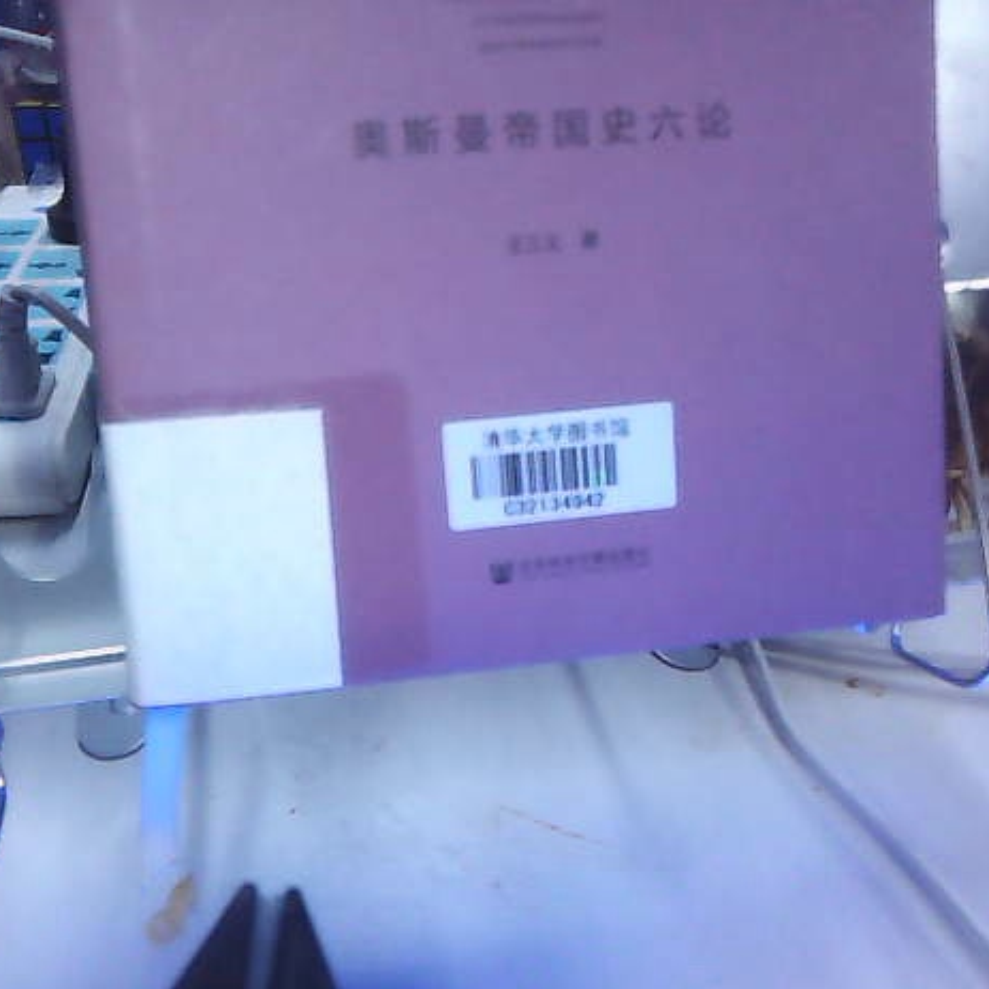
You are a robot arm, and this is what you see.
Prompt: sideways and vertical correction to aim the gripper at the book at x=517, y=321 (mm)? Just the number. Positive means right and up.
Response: +32, +33

